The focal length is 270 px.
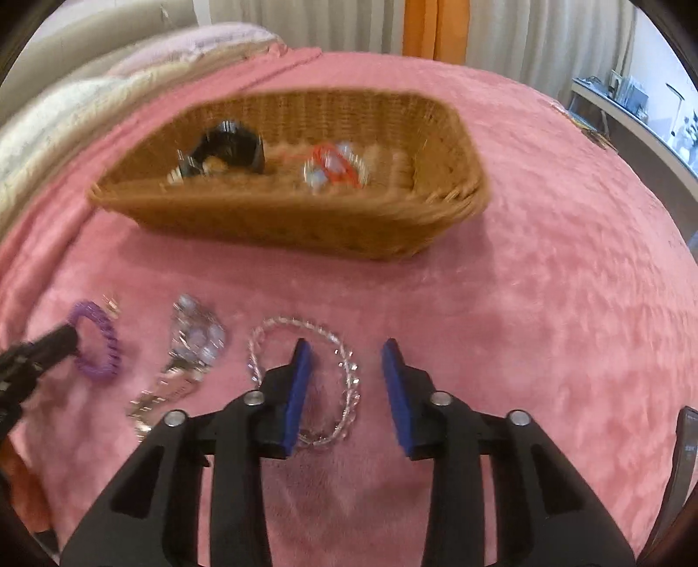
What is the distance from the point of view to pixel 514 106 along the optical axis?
1.431 ft

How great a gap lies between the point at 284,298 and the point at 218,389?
60 millimetres

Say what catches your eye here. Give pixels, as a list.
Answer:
- clear bead bracelet (345, 375)

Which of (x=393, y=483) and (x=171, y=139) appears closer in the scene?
(x=393, y=483)

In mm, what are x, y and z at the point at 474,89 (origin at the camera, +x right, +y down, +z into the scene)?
(317, -488, 489)

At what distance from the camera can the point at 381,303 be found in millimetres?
139

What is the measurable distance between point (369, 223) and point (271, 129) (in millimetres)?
202

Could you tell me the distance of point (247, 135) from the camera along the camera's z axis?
16.2 centimetres

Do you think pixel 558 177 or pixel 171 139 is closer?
pixel 171 139

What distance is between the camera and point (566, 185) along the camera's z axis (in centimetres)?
22.2

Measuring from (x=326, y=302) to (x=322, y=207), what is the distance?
54 mm

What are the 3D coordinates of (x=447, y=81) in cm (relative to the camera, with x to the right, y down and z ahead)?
(25.8, -52.4, 51.6)

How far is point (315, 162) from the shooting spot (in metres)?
0.17

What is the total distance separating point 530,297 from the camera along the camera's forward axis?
0.14 meters

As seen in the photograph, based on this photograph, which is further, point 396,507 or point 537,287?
point 537,287

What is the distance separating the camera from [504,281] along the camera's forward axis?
0.14m

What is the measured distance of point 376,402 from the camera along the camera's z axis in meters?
0.11

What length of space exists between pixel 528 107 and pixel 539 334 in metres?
0.70
